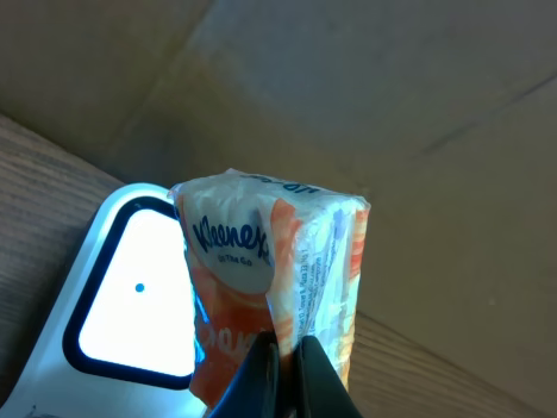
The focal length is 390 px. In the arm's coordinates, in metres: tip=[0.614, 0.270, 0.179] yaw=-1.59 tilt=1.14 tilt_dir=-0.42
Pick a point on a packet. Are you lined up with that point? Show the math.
Packet: pixel (273, 230)
Going straight down, the gripper lands at: (220, 372)
Offset right in the image ~ -0.018 m (measured parallel to the ground, though from here the point appears right of the landing spot)
Offset up in the image ~ 0.021 m
Image right, in the arm's axes = (cos(yaw), sin(yaw)) = (cos(-1.59), sin(-1.59)) = (-0.019, -1.000)
Image up, in the arm's axes = (-sin(yaw), cos(yaw)) = (1.000, -0.019)
Move = offset right * image right + offset up * image up = -0.018 * (-0.019, -1.000) + 0.021 * (1.000, -0.019) = (0.021, 0.018) m
Goal = tip + move = (0.614, 0.270) + (0.021, 0.018) = (0.635, 0.288) m
Length of the move = sqrt(0.021**2 + 0.018**2) = 0.028 m
Lined up (within 0.02 m)? 0.028 >= 0.02, so no
